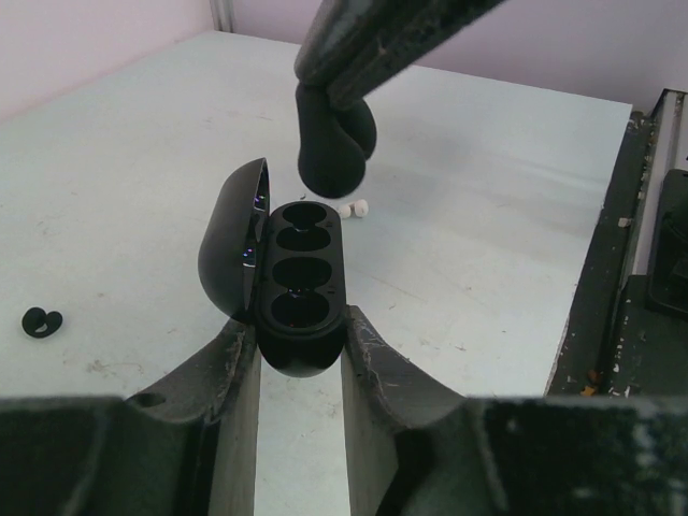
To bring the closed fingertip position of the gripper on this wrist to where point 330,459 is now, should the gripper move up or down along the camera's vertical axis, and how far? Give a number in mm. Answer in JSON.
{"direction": "down", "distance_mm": 99}

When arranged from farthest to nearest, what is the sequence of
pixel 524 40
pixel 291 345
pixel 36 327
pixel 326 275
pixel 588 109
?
pixel 524 40 > pixel 588 109 > pixel 36 327 > pixel 326 275 > pixel 291 345

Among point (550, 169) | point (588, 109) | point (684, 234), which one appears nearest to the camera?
point (684, 234)

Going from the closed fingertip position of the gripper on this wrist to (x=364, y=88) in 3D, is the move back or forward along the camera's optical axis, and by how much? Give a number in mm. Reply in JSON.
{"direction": "back", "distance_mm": 75}

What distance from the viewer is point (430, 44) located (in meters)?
0.06

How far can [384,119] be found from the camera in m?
0.58

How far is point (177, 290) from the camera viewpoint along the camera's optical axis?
363 millimetres

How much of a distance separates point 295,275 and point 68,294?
1.013 ft

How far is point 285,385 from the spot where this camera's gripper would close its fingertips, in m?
0.17

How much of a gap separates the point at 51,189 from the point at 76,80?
285 millimetres

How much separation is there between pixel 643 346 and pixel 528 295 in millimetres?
80

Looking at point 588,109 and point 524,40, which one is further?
point 524,40

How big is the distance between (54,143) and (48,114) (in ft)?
0.30

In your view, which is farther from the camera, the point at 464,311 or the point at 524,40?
the point at 524,40

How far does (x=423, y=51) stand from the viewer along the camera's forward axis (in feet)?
0.21

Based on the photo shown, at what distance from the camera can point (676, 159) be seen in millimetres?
498

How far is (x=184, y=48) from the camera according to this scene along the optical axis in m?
0.78

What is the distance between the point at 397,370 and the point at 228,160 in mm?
457

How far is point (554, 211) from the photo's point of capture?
44.2 centimetres

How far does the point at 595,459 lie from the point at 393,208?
41.5cm

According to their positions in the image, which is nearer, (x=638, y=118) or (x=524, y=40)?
(x=638, y=118)

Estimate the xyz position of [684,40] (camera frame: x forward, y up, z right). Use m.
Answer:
(0.576, 0.260, 0.405)

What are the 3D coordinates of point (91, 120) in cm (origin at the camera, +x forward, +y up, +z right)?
(58.3, 18.0, -33.1)

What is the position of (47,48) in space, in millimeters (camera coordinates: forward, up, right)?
(608, 289, -409)

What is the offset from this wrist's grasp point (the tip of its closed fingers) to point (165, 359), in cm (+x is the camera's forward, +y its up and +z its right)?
(16.7, -5.3, -11.3)

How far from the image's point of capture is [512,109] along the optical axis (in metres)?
0.59

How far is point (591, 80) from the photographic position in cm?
64.6
